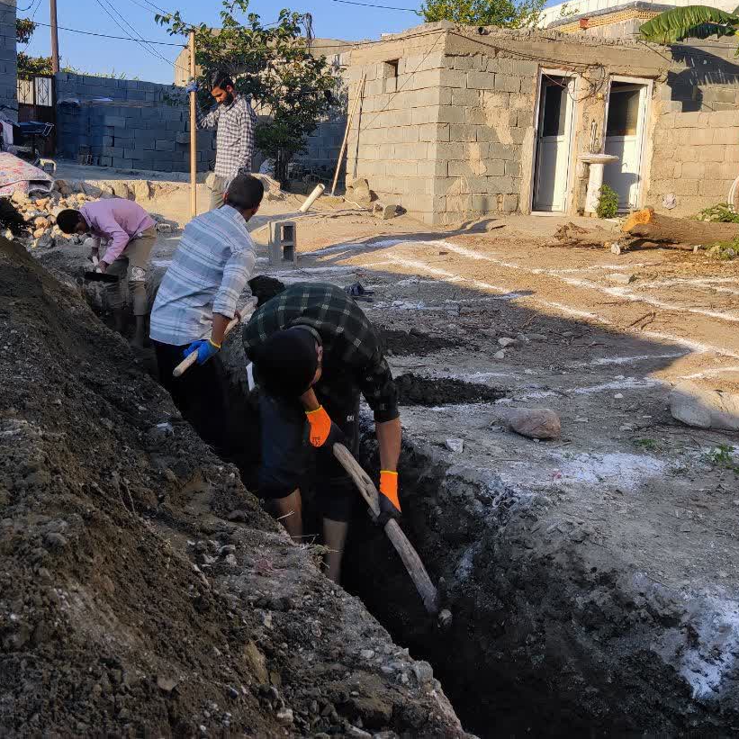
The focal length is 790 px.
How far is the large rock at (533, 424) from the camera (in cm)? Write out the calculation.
Edges: (507, 424), (560, 424)
True span ≈ 25.8 cm
Apparent span = 560 - 507 = 53 px
Distance = focal length × true span / apparent span = 790 × 25.8 / 53 = 384.6 cm
